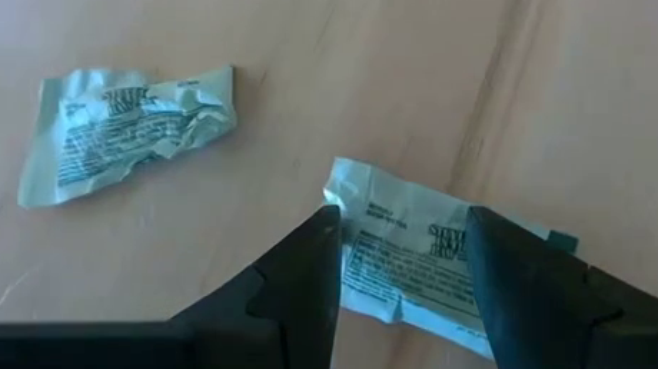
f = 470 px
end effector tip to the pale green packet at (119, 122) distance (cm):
7.3
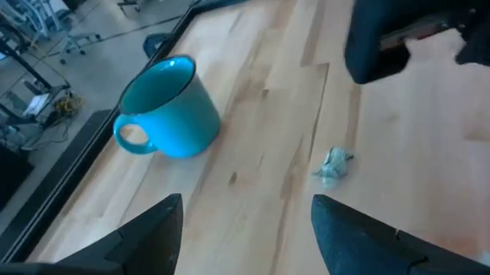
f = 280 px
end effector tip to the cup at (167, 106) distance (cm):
23.0
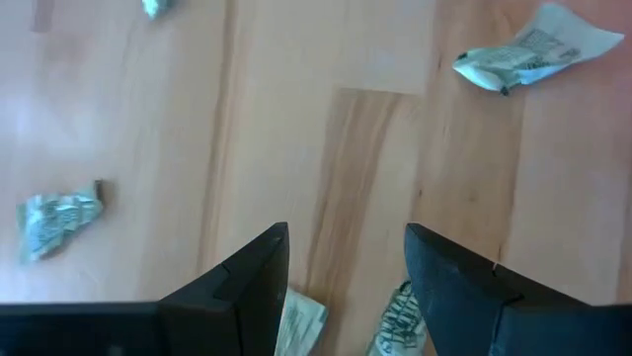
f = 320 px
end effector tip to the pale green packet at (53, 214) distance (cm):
15.7
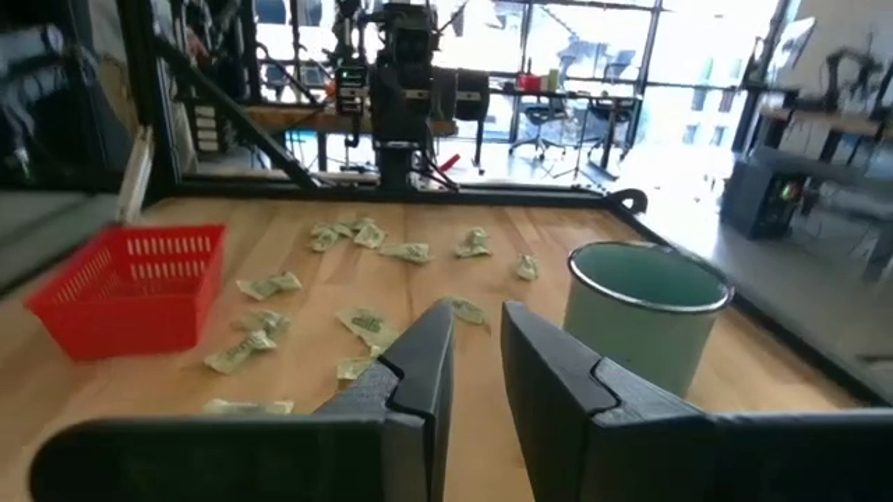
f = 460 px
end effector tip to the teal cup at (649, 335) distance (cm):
22.0
